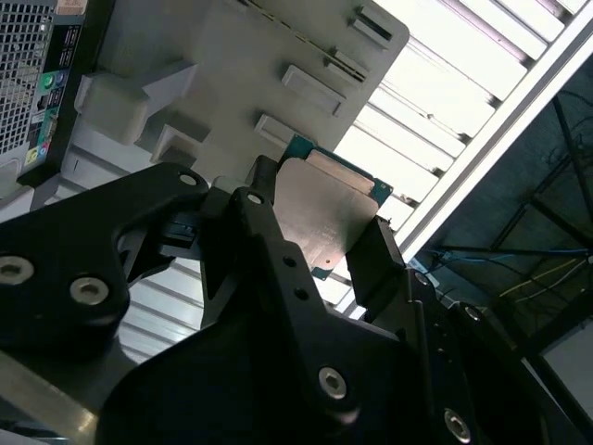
1. Measure how much further back the spot at pixel x=268, y=141 is relative to the spot at pixel x=136, y=118.
A: 70 mm
B: 145 mm
C: 300 mm
B
2. distance camera the spot at pixel x=403, y=62
A: 316 mm
B: 154 mm
A
3. Which sits further from the lens, the spot at pixel x=307, y=18 or the spot at pixel x=146, y=356?
A: the spot at pixel x=146, y=356
B: the spot at pixel x=307, y=18
A
4. I'd like to know which is nearer the camera: the spot at pixel x=564, y=178 or the spot at pixel x=28, y=132.
A: the spot at pixel x=564, y=178
B: the spot at pixel x=28, y=132
B
